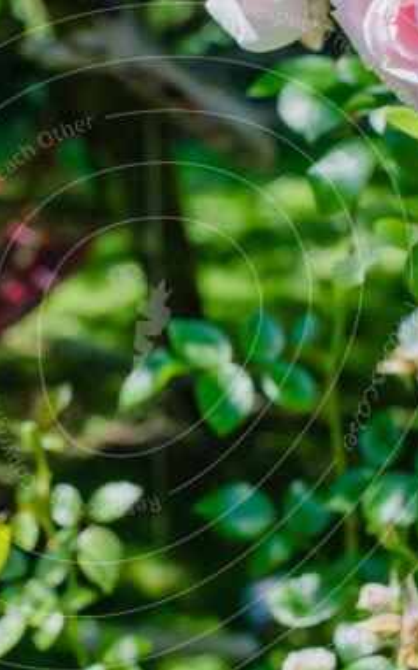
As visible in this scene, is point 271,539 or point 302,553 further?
point 302,553

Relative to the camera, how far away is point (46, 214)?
3935 millimetres

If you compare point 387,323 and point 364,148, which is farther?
point 387,323

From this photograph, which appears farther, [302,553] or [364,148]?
[302,553]

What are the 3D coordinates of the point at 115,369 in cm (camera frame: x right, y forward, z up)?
(-20, 342, -7)

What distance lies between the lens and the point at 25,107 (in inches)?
189

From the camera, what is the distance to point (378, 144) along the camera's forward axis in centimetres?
132

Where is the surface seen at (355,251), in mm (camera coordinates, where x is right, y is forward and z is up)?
(88, 959, 50)

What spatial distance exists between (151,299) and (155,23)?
1.85 meters

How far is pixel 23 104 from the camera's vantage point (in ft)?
15.4

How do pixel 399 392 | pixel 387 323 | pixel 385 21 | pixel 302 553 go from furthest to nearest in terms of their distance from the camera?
pixel 387 323 → pixel 399 392 → pixel 302 553 → pixel 385 21

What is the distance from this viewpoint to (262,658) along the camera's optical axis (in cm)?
169

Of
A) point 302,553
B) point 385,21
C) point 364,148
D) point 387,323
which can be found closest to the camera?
point 385,21

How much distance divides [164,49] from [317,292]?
1124 millimetres

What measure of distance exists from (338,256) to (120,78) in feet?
4.27

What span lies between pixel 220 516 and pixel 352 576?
4.6 inches

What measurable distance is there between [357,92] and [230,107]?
1435mm

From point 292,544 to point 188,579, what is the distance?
4.89ft

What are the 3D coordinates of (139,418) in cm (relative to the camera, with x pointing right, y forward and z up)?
(-12, 286, -15)

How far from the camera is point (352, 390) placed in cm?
296

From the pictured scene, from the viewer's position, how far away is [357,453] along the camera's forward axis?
243 centimetres

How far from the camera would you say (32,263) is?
9.63 feet

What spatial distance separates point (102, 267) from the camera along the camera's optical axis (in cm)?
462
